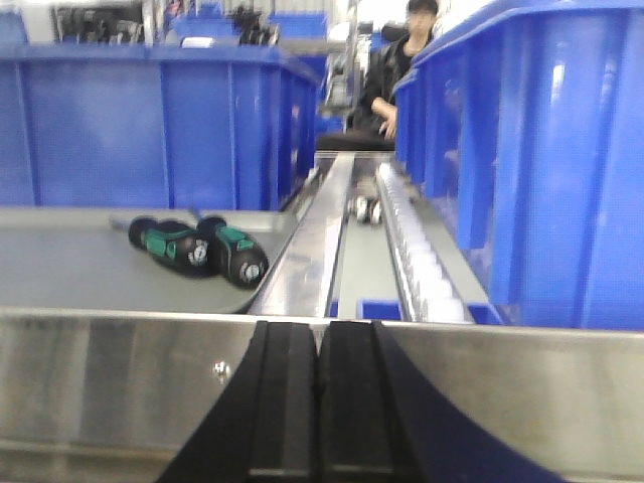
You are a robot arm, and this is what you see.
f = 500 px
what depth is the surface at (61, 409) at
20.1 centimeters
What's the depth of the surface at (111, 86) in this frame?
45.7 centimeters
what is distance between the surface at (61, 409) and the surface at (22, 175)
36.3 centimeters
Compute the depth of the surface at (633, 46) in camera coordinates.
20.9 centimeters
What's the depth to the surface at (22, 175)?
48.7 centimeters
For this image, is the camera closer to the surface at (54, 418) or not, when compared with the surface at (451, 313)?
yes
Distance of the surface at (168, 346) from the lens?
21.0 centimeters
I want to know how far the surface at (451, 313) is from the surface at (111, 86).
36.2 centimeters
